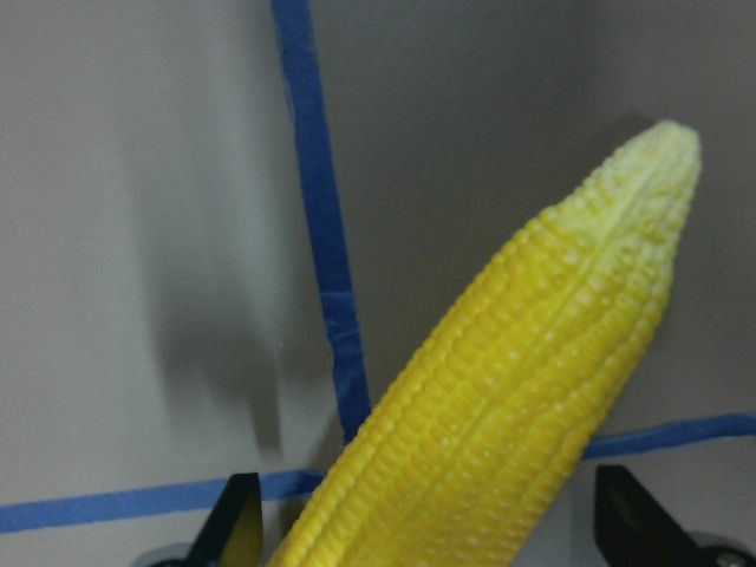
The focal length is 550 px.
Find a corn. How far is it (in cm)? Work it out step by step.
Position in the image: (463, 455)
Edge pixels: (442, 321), (595, 428)
Span in pixels = √((595 − 442)² + (428 − 321)²) = 187 px
True span ≈ 4.4 cm
Depth = focal length × true span / span in pixels = 550 × 4.4 / 187 = 12.9 cm
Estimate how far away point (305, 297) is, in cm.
16.4
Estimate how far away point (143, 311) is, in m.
0.165
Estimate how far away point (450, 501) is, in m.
0.132
